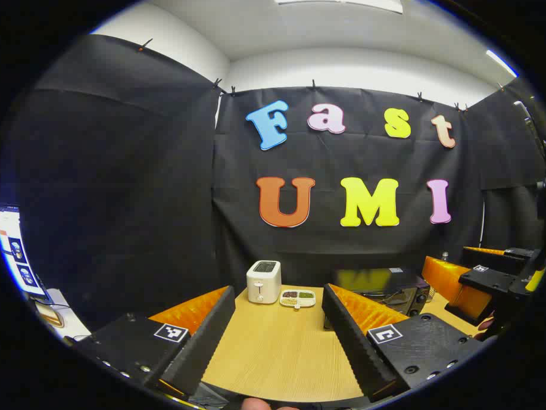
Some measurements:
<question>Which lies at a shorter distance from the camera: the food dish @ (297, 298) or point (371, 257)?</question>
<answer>the food dish @ (297, 298)</answer>
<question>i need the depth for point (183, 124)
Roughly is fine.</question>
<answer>794 mm</answer>
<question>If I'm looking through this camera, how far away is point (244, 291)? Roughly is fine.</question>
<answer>771 mm</answer>
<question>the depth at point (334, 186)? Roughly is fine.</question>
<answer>994 mm</answer>
